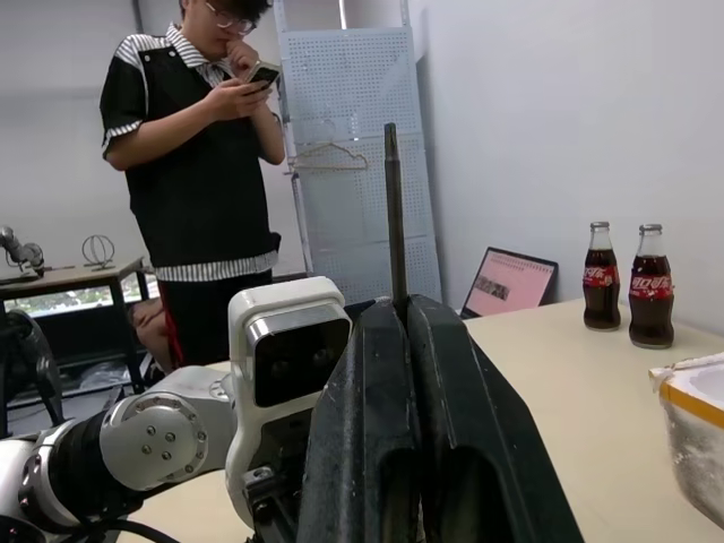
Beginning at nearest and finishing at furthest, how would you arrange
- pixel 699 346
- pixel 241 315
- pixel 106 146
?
pixel 241 315 < pixel 699 346 < pixel 106 146

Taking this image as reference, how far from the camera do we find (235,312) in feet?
0.577

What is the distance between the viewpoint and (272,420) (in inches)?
6.84

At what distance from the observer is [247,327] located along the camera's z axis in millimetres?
166

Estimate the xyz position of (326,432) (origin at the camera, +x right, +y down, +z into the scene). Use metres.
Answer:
(-0.004, 0.023, 0.064)

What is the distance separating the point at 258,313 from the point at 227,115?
946mm

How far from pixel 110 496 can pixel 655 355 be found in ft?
2.252

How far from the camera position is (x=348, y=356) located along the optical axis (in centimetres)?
7.5

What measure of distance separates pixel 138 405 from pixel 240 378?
0.112 m

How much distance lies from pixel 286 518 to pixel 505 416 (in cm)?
13.5

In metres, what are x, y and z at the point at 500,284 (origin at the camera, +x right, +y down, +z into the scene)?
(0.428, 0.034, 1.323)

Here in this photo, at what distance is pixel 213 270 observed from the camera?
1.072 metres

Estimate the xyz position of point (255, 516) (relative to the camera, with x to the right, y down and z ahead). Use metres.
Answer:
(-0.040, 0.094, 0.171)

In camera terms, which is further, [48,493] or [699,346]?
[699,346]

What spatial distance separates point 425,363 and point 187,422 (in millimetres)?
212

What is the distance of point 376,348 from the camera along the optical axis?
7.4 cm

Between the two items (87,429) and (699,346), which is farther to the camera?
(699,346)

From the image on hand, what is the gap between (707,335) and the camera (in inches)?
26.98

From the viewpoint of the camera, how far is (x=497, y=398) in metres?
0.065

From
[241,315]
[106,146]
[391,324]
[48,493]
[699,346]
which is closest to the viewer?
[391,324]

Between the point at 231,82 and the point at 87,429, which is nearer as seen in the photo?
the point at 87,429

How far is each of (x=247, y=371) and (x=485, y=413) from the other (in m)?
0.120

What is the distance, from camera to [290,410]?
0.581 ft
